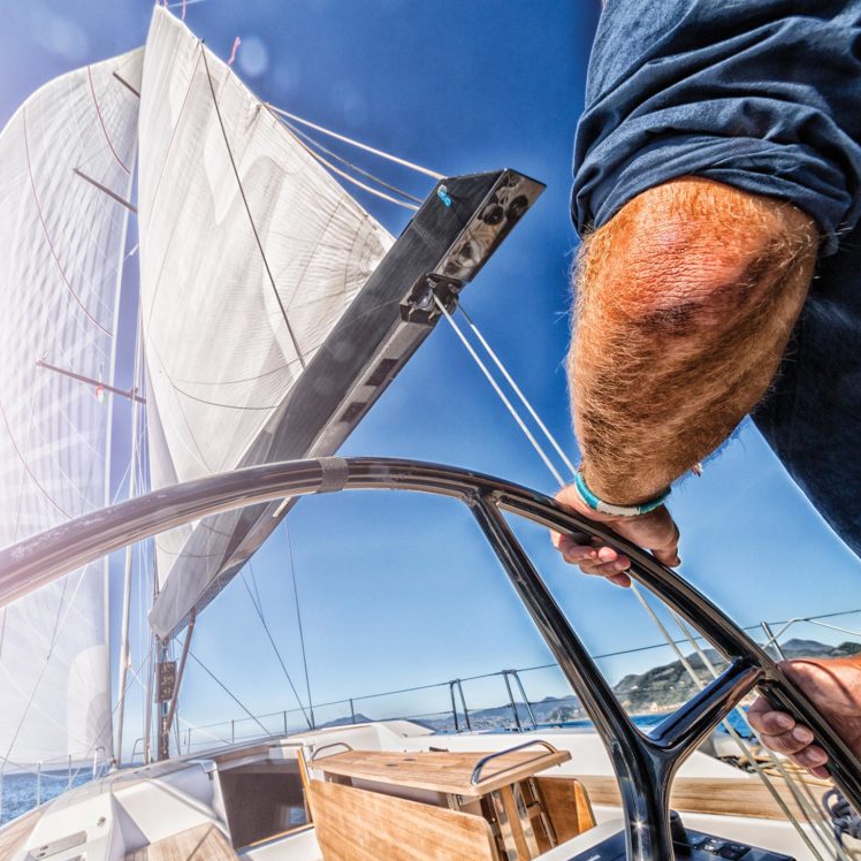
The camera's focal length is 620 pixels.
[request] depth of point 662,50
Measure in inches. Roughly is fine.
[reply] approximately 15 in
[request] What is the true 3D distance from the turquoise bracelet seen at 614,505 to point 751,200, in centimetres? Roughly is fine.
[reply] approximately 22 cm
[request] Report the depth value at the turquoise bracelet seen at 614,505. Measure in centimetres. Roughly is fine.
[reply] approximately 47 cm
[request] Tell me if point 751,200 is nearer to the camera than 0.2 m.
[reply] no
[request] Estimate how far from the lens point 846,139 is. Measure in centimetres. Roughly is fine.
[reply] approximately 37 cm
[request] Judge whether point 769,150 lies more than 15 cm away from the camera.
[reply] yes
